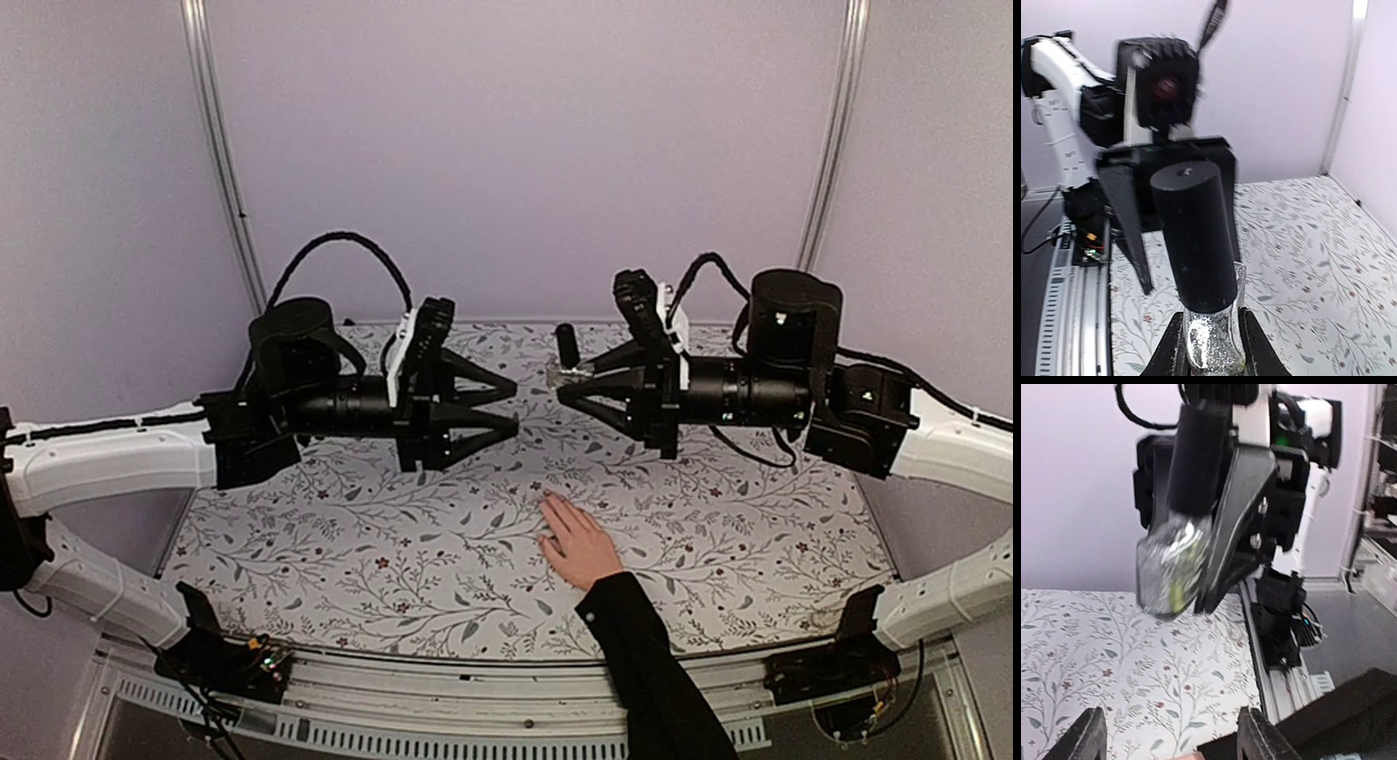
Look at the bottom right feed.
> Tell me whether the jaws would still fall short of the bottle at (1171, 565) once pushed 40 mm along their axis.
No.
